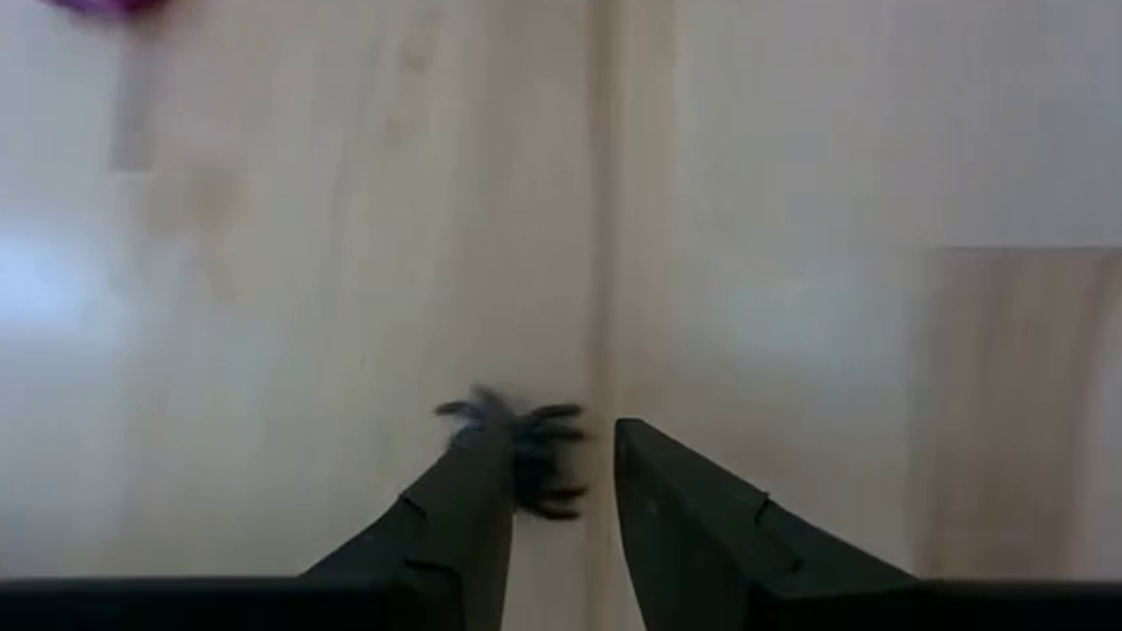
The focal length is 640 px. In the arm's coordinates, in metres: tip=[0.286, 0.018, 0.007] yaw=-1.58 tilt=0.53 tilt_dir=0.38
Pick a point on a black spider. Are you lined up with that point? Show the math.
Black spider: pixel (543, 434)
Spot straight below the gripper: (576, 442)
Offset right in the image ≈ -0.006 m
Offset up in the image ≈ 0.001 m
Image right, in the arm's axes = (cos(yaw), sin(yaw)) = (cos(-1.58), sin(-1.58)) = (-0.009, -1.000)
Image up, in the arm's axes = (-sin(yaw), cos(yaw)) = (1.000, -0.009)
Move = offset right * image right + offset up * image up = -0.006 * (-0.009, -1.000) + 0.001 * (1.000, -0.009) = (0.001, 0.006) m
Target = tip + move = (0.286, 0.018) + (0.001, 0.006) = (0.287, 0.024) m
Length of the move = sqrt(0.001^2 + 0.006^2) = 0.006 m
Lined up (within 0.02 m)? 0.006 < 0.02, so yes
